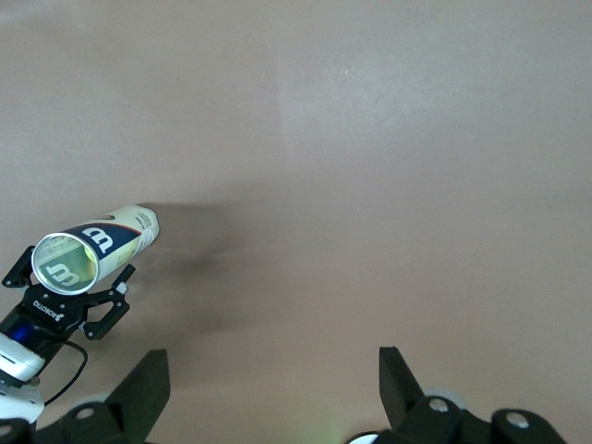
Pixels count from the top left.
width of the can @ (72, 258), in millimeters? 73 millimeters
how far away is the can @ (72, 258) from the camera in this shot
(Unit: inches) 18.0 inches
